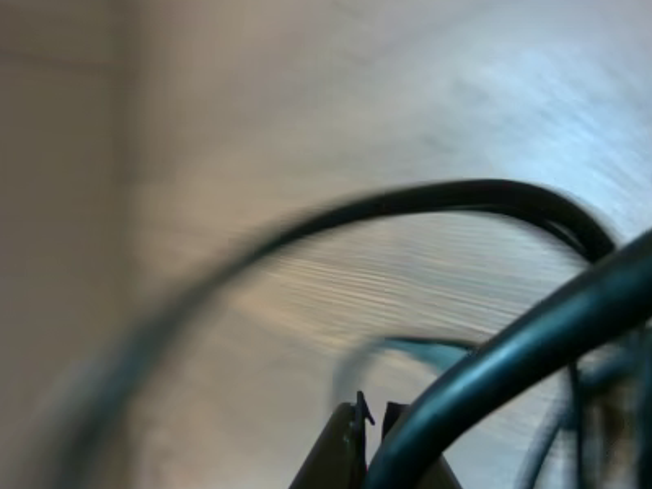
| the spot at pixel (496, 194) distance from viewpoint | 182 mm |
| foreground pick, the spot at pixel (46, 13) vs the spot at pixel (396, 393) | The spot at pixel (396, 393) |
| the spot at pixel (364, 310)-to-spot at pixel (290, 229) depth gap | 65 mm |
